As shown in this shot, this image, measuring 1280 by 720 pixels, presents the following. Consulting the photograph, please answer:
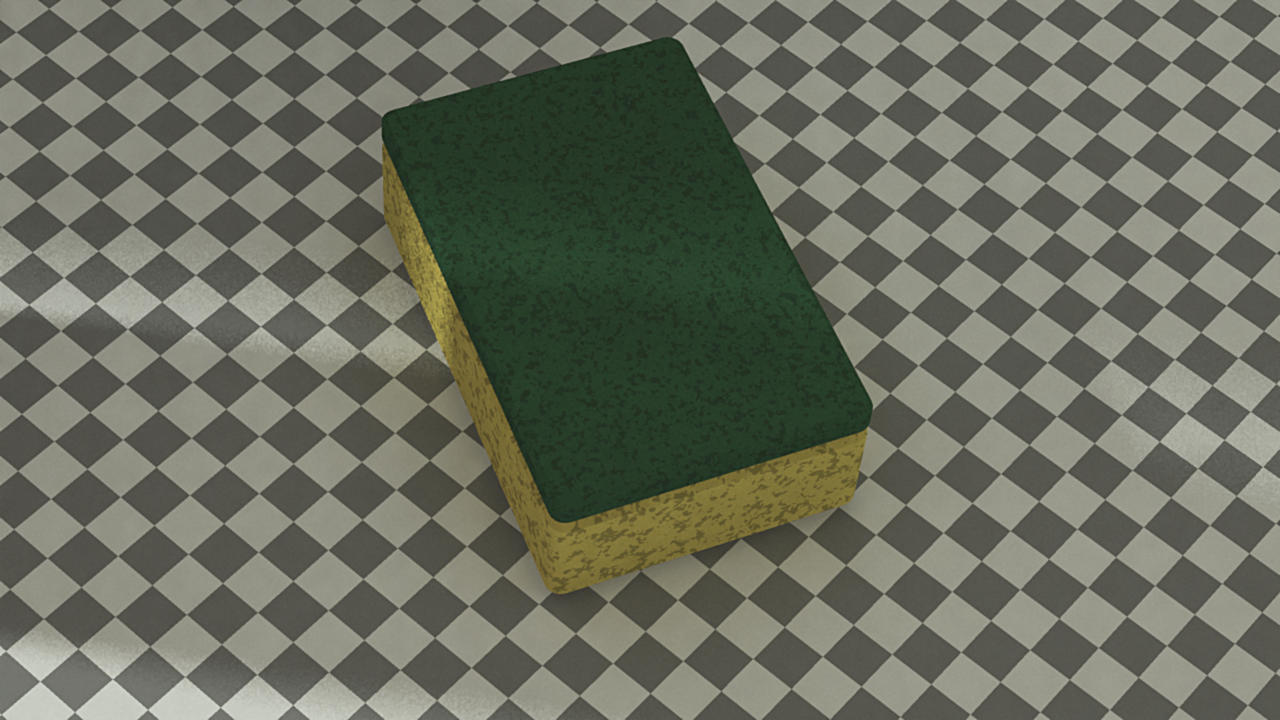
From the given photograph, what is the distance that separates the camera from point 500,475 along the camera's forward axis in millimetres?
481

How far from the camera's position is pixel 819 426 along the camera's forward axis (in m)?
0.461

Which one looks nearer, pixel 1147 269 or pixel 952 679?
pixel 952 679

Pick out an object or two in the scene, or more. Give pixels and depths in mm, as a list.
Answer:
- sponge (621, 313): 471 mm

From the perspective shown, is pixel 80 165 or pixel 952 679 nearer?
pixel 952 679

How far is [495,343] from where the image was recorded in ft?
1.531

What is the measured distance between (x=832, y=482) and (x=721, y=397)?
0.027 m

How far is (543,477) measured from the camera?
0.453 metres

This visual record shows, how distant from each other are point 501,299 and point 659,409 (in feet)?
0.109

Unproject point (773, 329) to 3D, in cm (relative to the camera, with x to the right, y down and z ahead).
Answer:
(2.2, -0.5, 47.1)

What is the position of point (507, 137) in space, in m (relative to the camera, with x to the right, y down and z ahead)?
(-0.023, -0.038, 0.491)

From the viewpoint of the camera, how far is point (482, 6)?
547 mm

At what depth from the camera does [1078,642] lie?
18.67 inches

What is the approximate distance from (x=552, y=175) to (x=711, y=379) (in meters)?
0.049

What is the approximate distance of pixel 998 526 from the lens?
48.6 cm

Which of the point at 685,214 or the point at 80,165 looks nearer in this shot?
the point at 685,214

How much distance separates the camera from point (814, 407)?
0.463m
